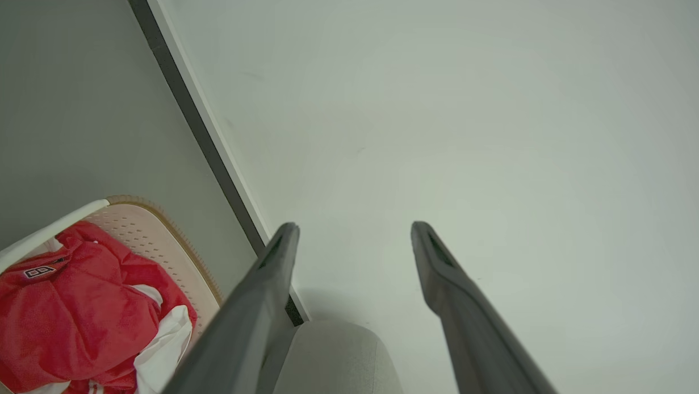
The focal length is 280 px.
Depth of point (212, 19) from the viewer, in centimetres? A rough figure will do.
The camera is 53 centimetres from point (212, 19).
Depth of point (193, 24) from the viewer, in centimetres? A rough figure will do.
The camera is 54 centimetres from point (193, 24).
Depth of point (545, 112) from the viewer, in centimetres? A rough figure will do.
The camera is 52 centimetres from point (545, 112).
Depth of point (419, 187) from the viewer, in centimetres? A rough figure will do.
The camera is 63 centimetres from point (419, 187).
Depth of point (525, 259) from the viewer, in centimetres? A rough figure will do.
The camera is 67 centimetres from point (525, 259).
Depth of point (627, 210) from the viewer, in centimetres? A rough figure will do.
The camera is 58 centimetres from point (627, 210).
